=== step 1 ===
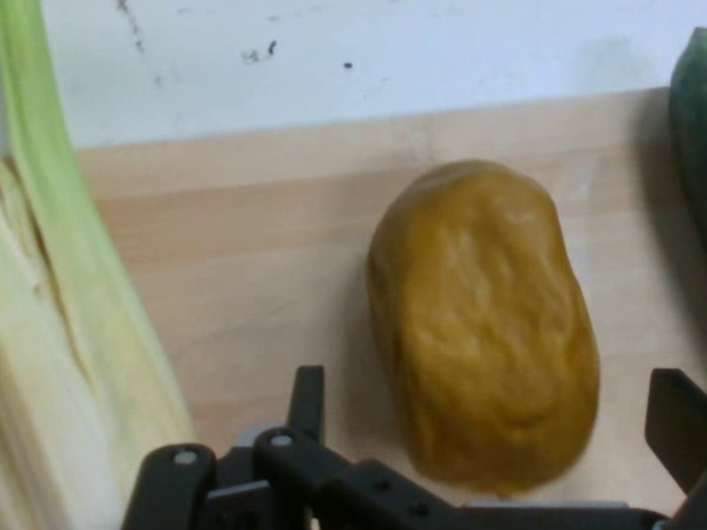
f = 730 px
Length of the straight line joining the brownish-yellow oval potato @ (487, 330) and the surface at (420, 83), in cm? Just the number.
13.1
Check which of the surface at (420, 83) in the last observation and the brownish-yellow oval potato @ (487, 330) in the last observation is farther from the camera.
surface at (420, 83) in the last observation
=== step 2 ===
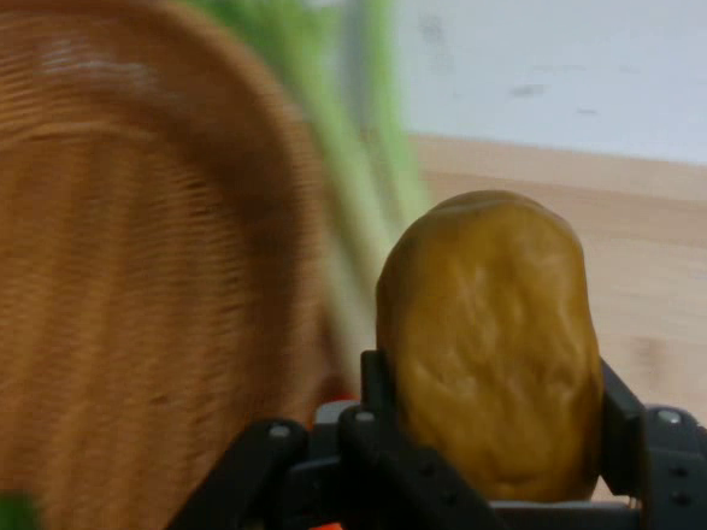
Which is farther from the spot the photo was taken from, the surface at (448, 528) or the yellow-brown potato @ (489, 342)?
yellow-brown potato @ (489, 342)
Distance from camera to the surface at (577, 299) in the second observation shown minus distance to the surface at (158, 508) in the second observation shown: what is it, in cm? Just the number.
-17.7
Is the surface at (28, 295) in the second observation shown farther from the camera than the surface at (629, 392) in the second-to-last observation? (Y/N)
Y
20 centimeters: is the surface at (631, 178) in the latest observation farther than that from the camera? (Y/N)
Y
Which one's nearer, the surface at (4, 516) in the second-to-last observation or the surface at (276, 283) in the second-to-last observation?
surface at (4, 516) in the second-to-last observation
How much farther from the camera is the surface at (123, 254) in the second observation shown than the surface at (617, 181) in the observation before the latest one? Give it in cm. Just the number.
8.2
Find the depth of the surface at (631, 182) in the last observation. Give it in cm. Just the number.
38.8
